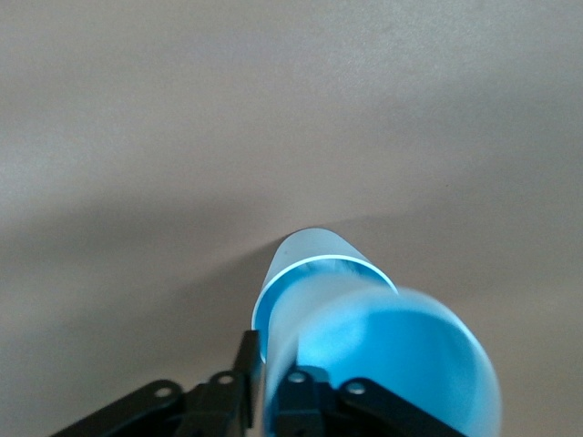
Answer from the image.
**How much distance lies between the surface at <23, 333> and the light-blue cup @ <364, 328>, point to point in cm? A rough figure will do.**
25 centimetres.

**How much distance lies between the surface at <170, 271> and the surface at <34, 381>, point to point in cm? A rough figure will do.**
14 centimetres.

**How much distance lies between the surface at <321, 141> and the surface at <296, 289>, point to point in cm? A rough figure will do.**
11 centimetres.

